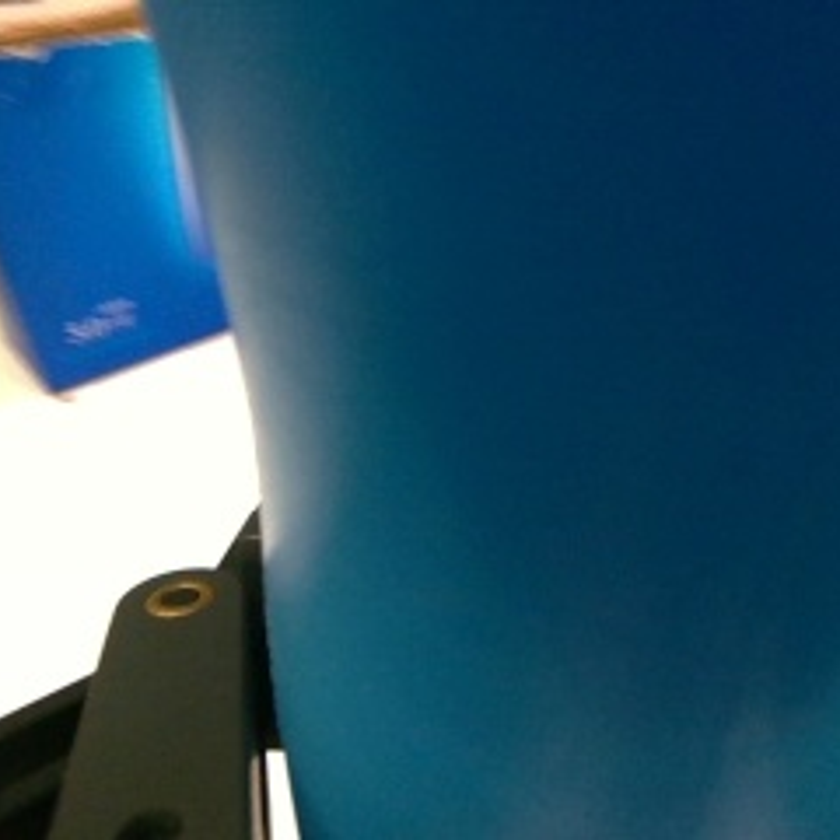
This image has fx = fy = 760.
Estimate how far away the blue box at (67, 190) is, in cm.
36.4
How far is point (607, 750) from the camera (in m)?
0.06
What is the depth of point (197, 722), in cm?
6.7
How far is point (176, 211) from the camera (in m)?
0.40
